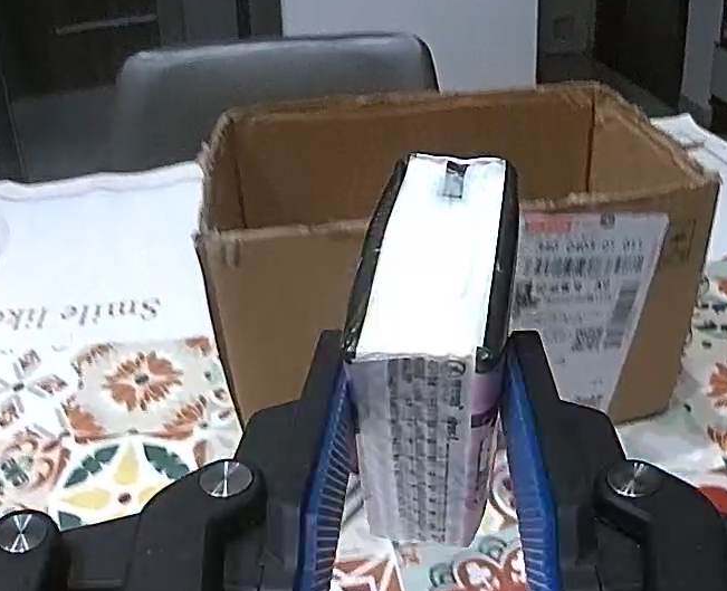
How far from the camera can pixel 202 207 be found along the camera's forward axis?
0.288m

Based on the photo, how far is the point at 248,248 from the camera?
26.8 centimetres

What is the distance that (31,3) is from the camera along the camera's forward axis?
2926mm

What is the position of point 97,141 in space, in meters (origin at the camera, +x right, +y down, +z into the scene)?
(-1.080, -0.582, 2.574)

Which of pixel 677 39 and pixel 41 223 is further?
pixel 677 39

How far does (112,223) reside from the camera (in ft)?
1.974

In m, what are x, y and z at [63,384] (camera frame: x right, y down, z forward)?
(-0.197, 0.064, 0.422)

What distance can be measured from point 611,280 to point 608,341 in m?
0.037

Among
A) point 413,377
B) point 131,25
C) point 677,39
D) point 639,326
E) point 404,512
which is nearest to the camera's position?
point 413,377

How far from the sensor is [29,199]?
65.6cm

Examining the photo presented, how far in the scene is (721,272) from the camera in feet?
1.564

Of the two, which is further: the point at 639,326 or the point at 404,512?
the point at 639,326

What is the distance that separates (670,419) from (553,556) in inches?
12.94

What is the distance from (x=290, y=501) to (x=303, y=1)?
144.4 cm

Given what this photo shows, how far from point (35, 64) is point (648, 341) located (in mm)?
3483

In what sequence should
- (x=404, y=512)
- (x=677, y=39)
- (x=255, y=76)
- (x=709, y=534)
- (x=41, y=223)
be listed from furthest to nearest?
(x=677, y=39), (x=255, y=76), (x=41, y=223), (x=404, y=512), (x=709, y=534)

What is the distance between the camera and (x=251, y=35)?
55.79 inches

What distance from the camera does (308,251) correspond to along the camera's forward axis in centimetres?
27.2

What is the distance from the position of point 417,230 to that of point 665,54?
3.171 meters

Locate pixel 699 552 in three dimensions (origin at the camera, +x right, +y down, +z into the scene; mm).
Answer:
(36, 30, 67)

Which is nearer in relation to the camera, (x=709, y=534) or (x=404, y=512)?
(x=709, y=534)

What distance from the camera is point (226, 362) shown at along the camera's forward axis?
30.5cm

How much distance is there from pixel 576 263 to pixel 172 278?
336mm
